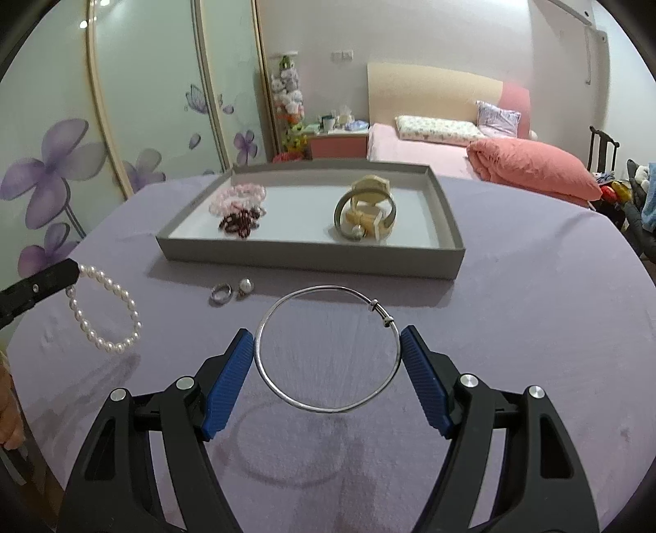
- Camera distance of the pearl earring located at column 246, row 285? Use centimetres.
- It's roughly 22.1 cm from the lens.
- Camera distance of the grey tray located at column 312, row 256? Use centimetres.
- It's roughly 22.4 cm from the lens.
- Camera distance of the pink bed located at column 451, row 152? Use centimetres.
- It's roughly 136.4 cm from the lens.
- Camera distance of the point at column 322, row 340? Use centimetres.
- It's roughly 18.2 cm from the lens.
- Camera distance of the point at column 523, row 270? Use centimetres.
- It's roughly 21.2 cm from the lens.
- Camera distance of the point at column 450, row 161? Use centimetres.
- It's roughly 124.2 cm from the lens.
